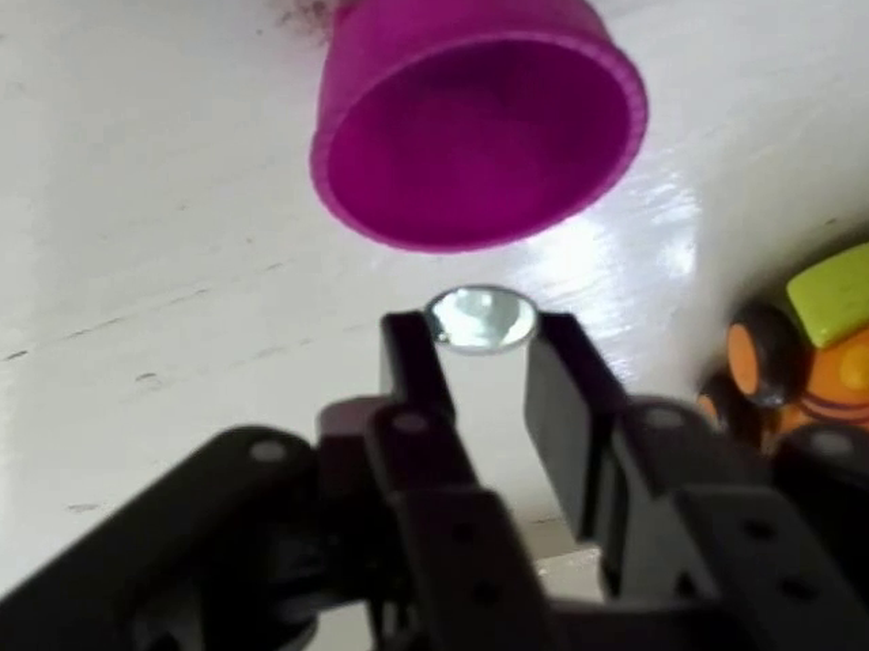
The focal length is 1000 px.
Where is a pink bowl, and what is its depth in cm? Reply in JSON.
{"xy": [483, 109], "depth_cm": 20.6}
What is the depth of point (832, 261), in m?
0.267
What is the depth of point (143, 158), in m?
0.218
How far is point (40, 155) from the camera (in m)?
0.214
